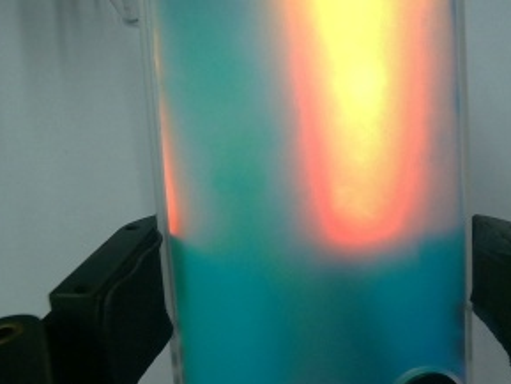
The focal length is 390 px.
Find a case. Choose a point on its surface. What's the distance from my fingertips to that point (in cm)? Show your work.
Where the fingertips would meet: at (314, 234), depth ≈ 11.2 cm
Case: at (308, 222), depth ≈ 7.5 cm
Forward = object depth - fingertip depth = 7.5 - 11.2 = -3.7 cm
Right of the fingertips ≈ -0.4 cm
Down from the fingertips ≈ -0.5 cm
Straight-line distance = √(forward² + right² + down²) = √((-3.7)² + (-0.4)² + (-0.5)²) = 3.8 cm
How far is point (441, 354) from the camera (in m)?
0.079
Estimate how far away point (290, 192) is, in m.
0.075
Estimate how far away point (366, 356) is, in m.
0.077
